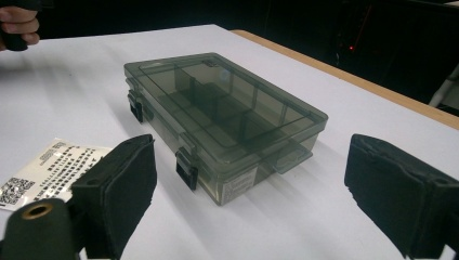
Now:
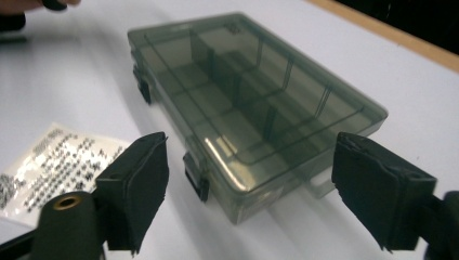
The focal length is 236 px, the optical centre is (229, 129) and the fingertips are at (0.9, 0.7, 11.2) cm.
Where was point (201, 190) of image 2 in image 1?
[191, 177]
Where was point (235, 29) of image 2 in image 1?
[211, 65]
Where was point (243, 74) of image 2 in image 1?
[219, 99]
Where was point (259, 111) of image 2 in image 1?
[234, 123]
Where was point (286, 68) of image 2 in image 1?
[253, 93]
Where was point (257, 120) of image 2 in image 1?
[233, 132]
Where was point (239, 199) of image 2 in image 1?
[224, 172]
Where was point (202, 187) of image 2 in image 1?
[192, 175]
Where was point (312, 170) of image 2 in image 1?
[276, 156]
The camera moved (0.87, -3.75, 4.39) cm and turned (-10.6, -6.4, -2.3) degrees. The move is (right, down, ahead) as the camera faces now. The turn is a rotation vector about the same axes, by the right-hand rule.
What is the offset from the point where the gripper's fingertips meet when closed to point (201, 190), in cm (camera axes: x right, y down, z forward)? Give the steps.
In image 1: (191, 177)
Lens distortion: small
With the camera's turn undone = (191, 177) rotated by (10.6, 6.4, 2.3) degrees = (217, 131)
Parallax in y = 131 - 190 = -59 px
Pixels from centre = 131 - 129 = 2 px
Depth = (focal length * move down - pixels from centre * move ahead) / parallax = (236 * (-3.75) - 2 * 4.39) / (-59) = (-885 - 8.78) / (-59) = -893.78 / (-59) = 15.1 cm
Right of the camera = (x - centre x) * depth / focal length = (201 - 229) * 15.1 / 236 = -1.8 cm
Down from the camera = (y - centre y) * depth / focal length = (190 - 129) * 15.1 / 236 = 3.9 cm
From the fingertips = (right, down, depth) - fingertips = (-1.8, 3.9, 15.1) - (0.9, 0.7, 11.2) = (-2.7, 3.2, 3.9) cm
Is that point where the fingertips would close? no
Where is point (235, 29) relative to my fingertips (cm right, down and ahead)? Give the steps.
In image 1: (211, 65)
Lens distortion: small
With the camera's turn undone = (211, 65) rotated by (10.6, 6.4, 2.3) degrees = (241, 15)
Parallax in y = 15 - 29 = -14 px
Pixels from centre = 15 - 129 = -114 px
Depth = (focal length * move down - pixels from centre * move ahead) / parallax = (236 * (-3.75) - (-114) * 4.39) / (-14) = (-885 - (-500.46)) / (-14) = -384.54 / (-14) = 27.5 cm
Right of the camera = (x - centre x) * depth / focal length = (235 - 229) * 27.5 / 236 = 0.7 cm
Down from the camera = (y - centre y) * depth / focal length = (29 - 129) * 27.5 / 236 = -11.7 cm
From the fingertips = (right, down, depth) - fingertips = (0.7, -11.7, 27.5) - (0.9, 0.7, 11.2) = (-0.2, -12.4, 16.3) cm
Is that point where the fingertips would close? no
